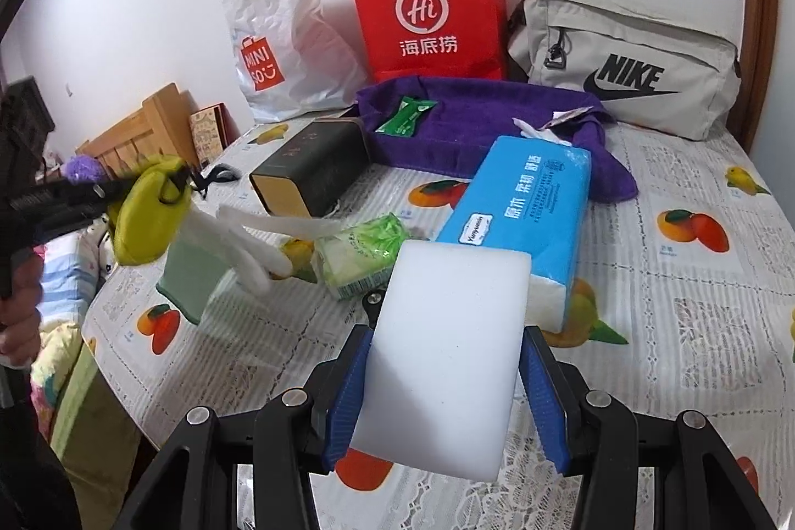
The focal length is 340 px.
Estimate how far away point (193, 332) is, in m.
0.242
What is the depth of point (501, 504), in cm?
14.1
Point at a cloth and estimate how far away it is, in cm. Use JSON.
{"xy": [481, 114], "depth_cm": 45.3}
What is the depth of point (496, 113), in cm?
45.2
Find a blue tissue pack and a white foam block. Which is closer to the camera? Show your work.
Blue tissue pack: at (526, 196), depth ≈ 22.6 cm
White foam block: at (446, 342), depth ≈ 10.4 cm
Compare the depths: 10.4 < 22.6
Answer: white foam block
